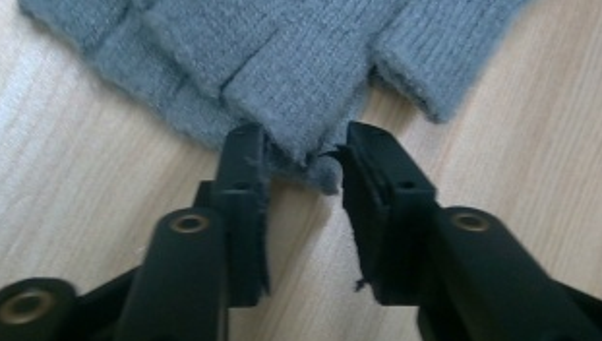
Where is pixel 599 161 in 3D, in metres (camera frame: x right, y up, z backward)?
(0.099, 0.003, -0.144)

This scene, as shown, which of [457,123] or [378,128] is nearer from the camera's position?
[378,128]

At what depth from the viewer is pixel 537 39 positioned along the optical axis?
5.58 inches

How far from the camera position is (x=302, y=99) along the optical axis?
10.0 centimetres

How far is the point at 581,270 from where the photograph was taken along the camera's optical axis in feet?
0.456

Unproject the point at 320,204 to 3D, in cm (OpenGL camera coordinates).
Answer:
(0.5, -0.9, -11.9)

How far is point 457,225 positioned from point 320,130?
39 millimetres

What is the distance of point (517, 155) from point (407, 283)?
76 millimetres

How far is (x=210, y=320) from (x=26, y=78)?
0.087 metres

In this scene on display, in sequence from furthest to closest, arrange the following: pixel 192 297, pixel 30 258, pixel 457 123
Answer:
pixel 457 123
pixel 30 258
pixel 192 297

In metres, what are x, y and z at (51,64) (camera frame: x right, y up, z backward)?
(-0.064, 0.027, -0.104)

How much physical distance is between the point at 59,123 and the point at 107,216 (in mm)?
27

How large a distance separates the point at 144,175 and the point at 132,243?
0.058 feet

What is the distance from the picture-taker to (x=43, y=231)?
0.329 feet

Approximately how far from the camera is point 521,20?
14.1 centimetres

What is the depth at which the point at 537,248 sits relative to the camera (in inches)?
5.33

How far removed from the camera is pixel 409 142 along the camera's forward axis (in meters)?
0.127

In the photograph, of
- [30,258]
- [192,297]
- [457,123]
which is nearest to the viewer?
[192,297]

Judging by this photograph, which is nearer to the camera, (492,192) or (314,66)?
(314,66)

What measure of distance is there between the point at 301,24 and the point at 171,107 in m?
0.039

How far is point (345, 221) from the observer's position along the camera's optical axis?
4.73 inches

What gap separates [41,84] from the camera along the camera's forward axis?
10.3 centimetres

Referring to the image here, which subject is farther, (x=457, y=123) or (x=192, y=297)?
(x=457, y=123)
